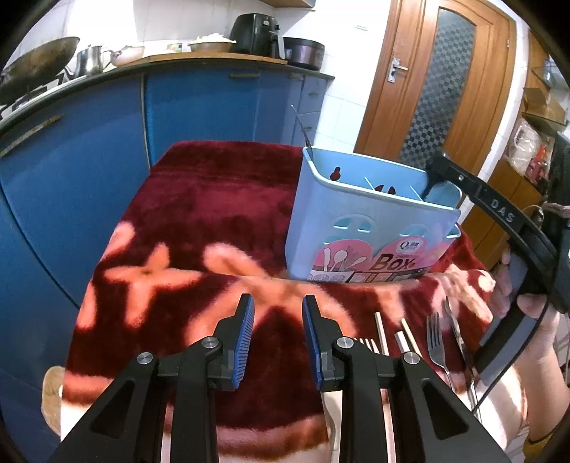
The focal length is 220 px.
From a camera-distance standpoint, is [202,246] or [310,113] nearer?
[202,246]

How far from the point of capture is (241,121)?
2.331ft

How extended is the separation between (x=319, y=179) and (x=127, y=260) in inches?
7.98

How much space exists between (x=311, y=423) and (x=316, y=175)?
0.17 meters

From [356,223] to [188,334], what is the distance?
0.15 m

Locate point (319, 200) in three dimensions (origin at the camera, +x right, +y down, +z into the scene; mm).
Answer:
(27, -29, 145)

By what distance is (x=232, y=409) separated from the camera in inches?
4.58

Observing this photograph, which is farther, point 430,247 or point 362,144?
point 362,144

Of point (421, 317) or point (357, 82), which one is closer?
point (421, 317)

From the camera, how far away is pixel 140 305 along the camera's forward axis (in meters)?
0.16

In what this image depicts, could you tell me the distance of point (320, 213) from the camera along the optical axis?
15.3cm

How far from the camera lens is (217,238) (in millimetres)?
237

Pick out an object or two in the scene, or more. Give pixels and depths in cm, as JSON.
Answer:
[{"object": "light blue utensil box", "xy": [371, 228], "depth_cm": 15.8}, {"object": "red patterned cloth", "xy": [214, 221], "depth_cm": 24.6}]

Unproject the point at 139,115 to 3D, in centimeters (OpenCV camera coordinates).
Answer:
(-32.9, -29.9, 37.0)

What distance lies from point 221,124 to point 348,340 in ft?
2.44

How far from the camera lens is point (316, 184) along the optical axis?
14.0cm

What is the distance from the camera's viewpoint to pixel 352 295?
0.20 metres

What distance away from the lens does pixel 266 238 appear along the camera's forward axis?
247mm
